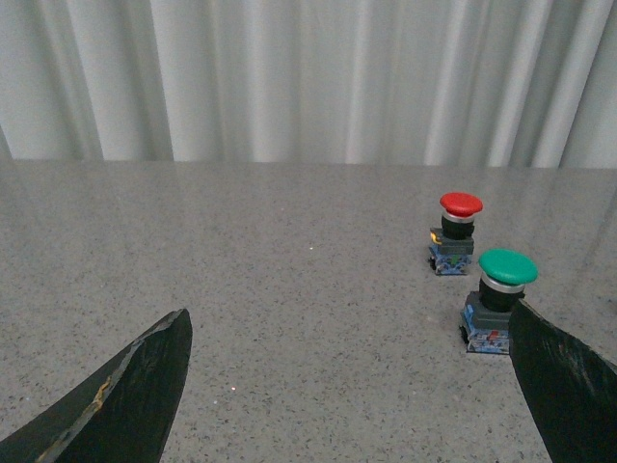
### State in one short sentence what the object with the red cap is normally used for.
It is a push button, normally pressed to switch an electrical circuit or control a machine.

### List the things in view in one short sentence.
Two push buttons, one with a red cap and one with a green cap, stand on a speckled grey surface in front of a pale curtain, with dark gripper fingers at the edges.

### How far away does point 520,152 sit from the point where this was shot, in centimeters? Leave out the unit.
67.9

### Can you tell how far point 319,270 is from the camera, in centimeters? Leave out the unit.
39.1

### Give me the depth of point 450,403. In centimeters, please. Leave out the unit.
25.6

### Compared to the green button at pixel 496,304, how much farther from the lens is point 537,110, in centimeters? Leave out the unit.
37.4

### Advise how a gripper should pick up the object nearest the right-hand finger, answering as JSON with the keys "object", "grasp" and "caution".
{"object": "push button with a green cap", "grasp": "close the fingers on opposite sides of the dark base", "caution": "avoid pressing down on the cap"}

